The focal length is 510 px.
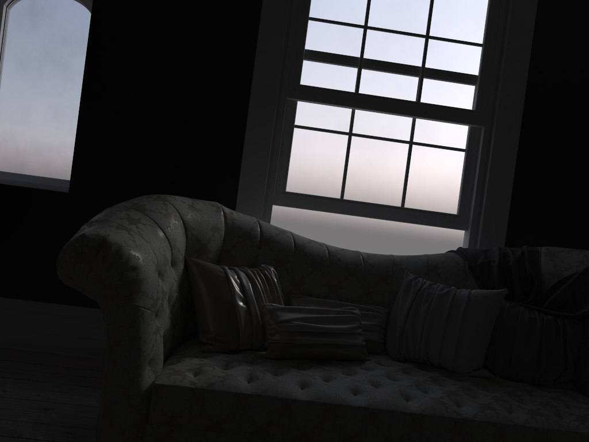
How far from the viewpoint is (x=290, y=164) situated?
11.5 ft

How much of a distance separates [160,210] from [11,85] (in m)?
2.20

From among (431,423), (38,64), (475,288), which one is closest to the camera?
(431,423)

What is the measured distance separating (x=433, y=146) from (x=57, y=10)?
2906 mm

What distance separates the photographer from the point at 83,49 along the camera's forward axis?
3.76 m

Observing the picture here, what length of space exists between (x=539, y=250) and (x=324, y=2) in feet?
6.91

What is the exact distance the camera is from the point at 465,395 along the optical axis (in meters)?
2.13

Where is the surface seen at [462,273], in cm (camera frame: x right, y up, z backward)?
(96, -24, -291)

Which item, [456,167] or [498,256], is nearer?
[498,256]

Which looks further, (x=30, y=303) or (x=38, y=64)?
(x=38, y=64)

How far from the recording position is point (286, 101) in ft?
11.2

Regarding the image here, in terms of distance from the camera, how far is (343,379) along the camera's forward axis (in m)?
2.12

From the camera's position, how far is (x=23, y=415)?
2.41m

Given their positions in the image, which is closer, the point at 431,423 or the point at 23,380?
the point at 431,423

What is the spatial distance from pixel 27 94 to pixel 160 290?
8.29 feet

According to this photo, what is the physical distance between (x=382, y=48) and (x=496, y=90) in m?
0.83

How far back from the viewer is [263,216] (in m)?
3.42

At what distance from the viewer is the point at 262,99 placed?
336 centimetres

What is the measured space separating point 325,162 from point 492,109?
1.19 m

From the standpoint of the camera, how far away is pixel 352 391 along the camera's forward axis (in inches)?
80.3

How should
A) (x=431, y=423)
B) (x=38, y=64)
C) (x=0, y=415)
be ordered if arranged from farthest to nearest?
(x=38, y=64), (x=0, y=415), (x=431, y=423)

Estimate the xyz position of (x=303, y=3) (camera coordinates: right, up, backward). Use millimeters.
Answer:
(59, 1518, -3397)

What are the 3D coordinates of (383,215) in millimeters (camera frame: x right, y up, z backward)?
(615, 108, -3507)
